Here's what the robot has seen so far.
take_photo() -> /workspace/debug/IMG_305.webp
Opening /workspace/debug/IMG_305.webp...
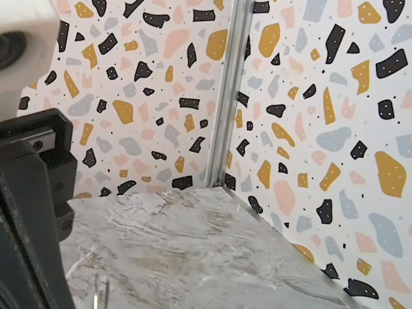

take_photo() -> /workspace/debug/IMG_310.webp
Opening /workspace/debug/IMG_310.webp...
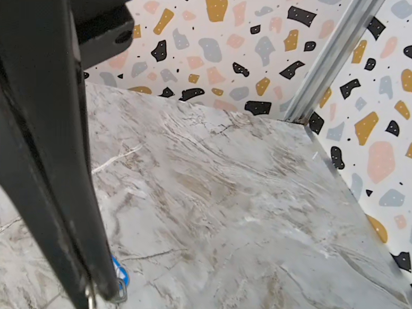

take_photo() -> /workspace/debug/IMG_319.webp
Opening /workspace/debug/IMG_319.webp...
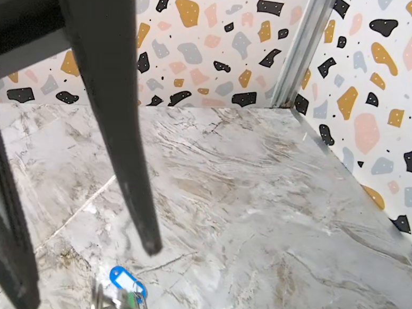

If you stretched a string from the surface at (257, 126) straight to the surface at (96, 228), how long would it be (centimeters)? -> about 39.7 cm
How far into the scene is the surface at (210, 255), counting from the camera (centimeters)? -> about 49.2 cm
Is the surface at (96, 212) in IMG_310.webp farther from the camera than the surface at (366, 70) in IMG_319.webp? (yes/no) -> no
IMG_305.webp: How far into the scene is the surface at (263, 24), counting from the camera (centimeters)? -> about 80.7 cm
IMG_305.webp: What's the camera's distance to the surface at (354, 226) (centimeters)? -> about 67.1 cm
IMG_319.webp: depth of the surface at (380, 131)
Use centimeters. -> about 68.3 cm
